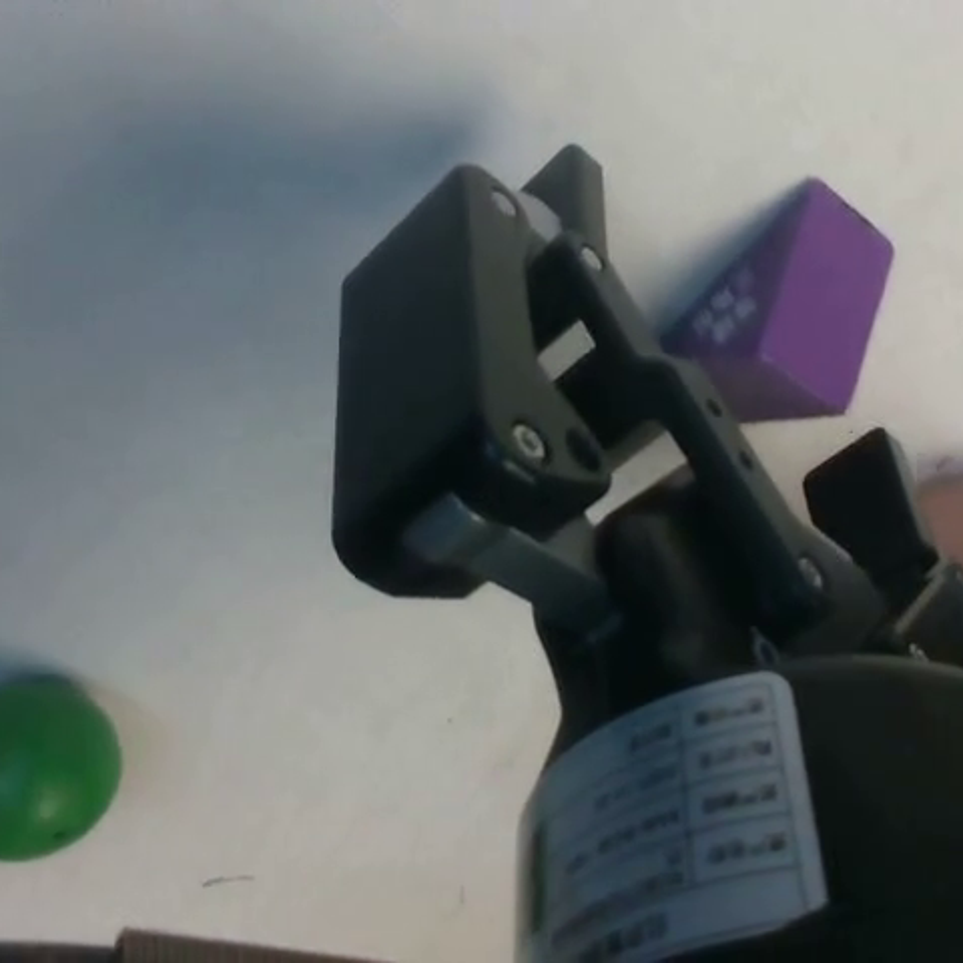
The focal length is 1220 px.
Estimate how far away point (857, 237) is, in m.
0.262
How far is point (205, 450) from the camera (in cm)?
27.8
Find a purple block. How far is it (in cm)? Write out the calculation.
Pixel: (779, 332)
Edge pixels: (737, 259), (859, 372)
Apparent span = √((859 - 737)² + (372 - 259)²) = 166 px
Actual span ≈ 3.6 cm
Depth = focal length × actual span / apparent span = 1220 × 3.6 / 166 = 26.5 cm
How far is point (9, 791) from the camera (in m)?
0.284
